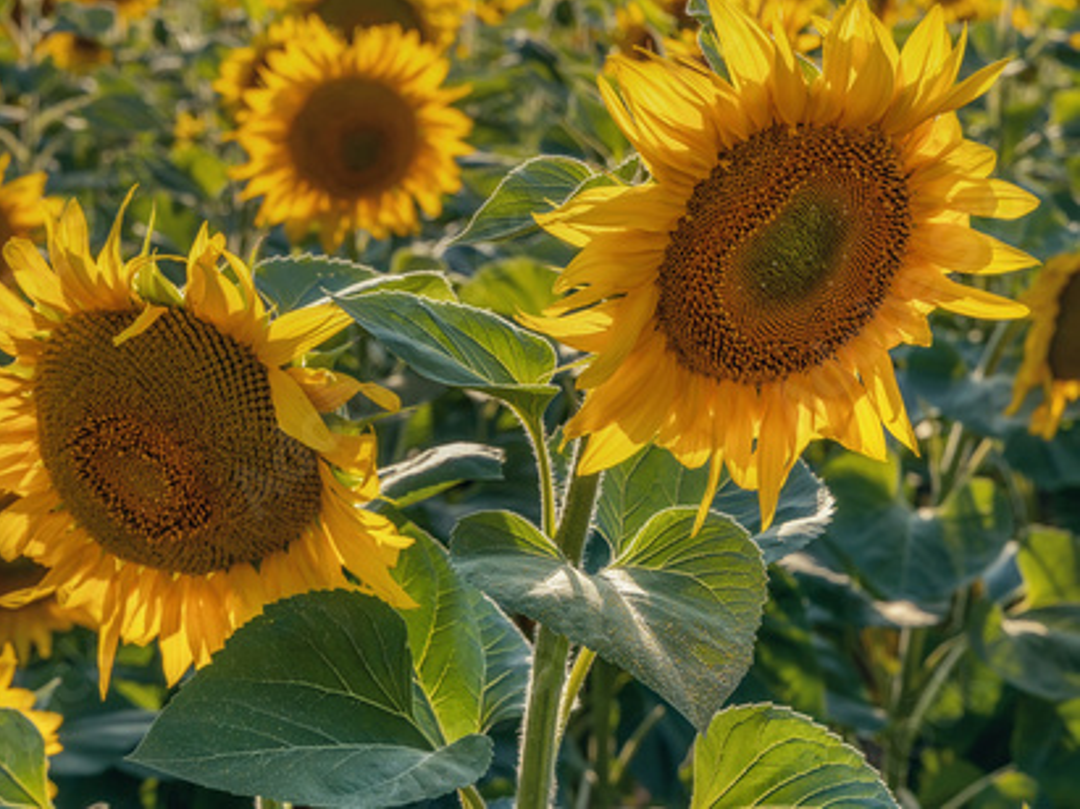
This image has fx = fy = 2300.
1. camera to the sunflower @ x=776, y=248 distance pls
I need it in inches.
36.4 inches
2. Give an estimate of the distance between the green leaf @ x=634, y=600 and the sunflower center disc @ x=172, y=445. I need it in inches.
8.4 inches
3. Report the depth value at the sunflower center disc @ x=172, y=445. I need it in inches.
37.4 inches
4. I need the actual distance from pixel x=595, y=203 to the sunflower @ x=776, y=248, not the on-screen one. I need it in inches.
4.4 inches
5. How far into the scene is the green leaf @ x=634, y=600, counting from the camera? I need it in inches.
33.7 inches
6. Distance between pixel x=64, y=324 and pixel x=161, y=618 please
I need it in inches.
5.6 inches
7. Pixel x=64, y=324 is how far from the camera? I need it in inches.
38.0 inches
8. Please tell me whether pixel x=161, y=618 or pixel x=595, y=203 is farther from the camera.
pixel x=161, y=618
